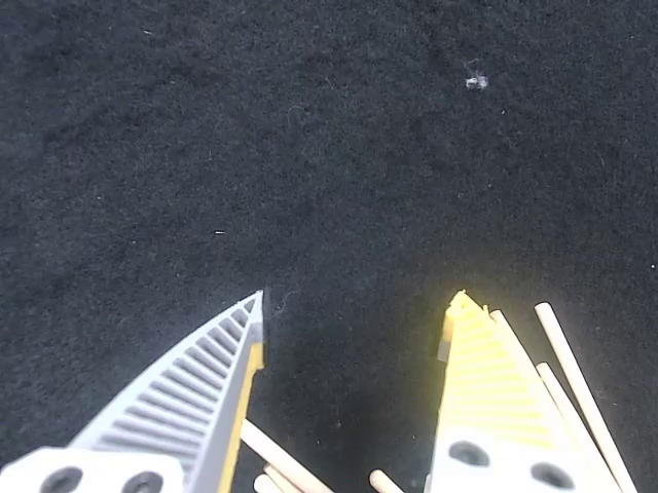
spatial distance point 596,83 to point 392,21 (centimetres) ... 10
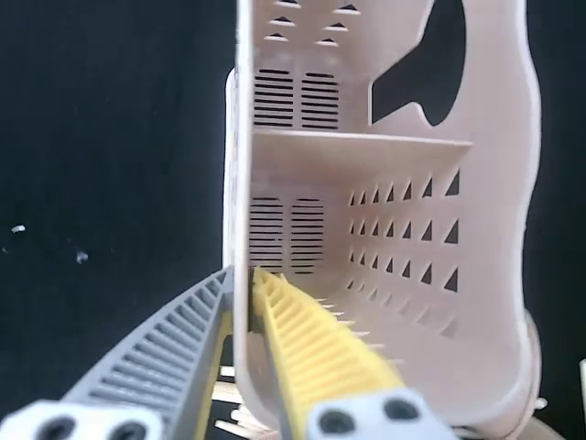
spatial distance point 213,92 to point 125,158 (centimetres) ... 7
